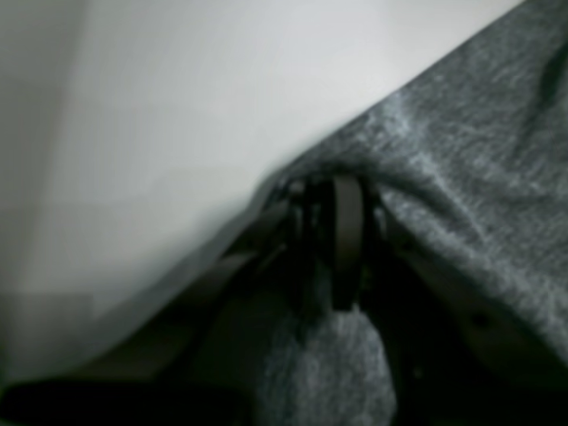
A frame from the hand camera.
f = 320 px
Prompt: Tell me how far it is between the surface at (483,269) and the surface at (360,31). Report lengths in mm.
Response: 101 mm

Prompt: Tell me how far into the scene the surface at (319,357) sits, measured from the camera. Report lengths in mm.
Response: 110 mm

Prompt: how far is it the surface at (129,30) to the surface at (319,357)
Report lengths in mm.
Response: 130 mm

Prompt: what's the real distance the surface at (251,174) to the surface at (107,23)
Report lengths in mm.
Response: 70 mm

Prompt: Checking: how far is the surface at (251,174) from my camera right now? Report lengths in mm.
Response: 118 mm

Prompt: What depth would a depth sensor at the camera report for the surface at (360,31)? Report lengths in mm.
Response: 119 mm

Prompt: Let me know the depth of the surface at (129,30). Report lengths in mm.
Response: 118 mm

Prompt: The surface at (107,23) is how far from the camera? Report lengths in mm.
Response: 118 mm

